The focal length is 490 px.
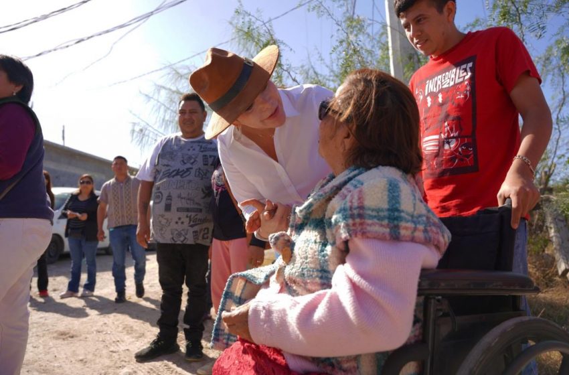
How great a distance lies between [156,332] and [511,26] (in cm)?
490

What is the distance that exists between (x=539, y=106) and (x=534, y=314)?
3.20 metres

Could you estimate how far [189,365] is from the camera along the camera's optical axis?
12.8ft

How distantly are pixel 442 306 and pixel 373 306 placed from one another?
0.29 m

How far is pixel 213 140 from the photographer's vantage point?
4285 millimetres

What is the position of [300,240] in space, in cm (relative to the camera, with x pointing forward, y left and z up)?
(151, -5, -16)

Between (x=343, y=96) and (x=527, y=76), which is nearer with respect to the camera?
(x=343, y=96)

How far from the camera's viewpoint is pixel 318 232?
146 centimetres

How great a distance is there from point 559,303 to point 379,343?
460cm

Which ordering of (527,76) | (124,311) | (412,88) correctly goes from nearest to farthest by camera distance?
(527,76), (412,88), (124,311)

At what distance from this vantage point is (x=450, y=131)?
2189 mm

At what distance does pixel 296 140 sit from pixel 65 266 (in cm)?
947

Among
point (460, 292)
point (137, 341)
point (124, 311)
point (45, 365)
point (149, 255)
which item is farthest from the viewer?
point (149, 255)

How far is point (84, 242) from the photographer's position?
7.49m

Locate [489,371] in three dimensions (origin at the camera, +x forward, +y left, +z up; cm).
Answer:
(149, -62, -56)

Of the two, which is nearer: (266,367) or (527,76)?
(266,367)

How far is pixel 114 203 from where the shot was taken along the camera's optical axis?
6.99m

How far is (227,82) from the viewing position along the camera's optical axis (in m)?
2.17

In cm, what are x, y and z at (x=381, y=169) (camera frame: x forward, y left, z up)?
(140, -27, 5)

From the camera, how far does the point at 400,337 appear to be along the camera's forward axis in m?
1.25

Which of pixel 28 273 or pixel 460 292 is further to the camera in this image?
pixel 28 273

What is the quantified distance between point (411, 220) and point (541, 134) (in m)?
0.95

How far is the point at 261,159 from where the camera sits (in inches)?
96.6
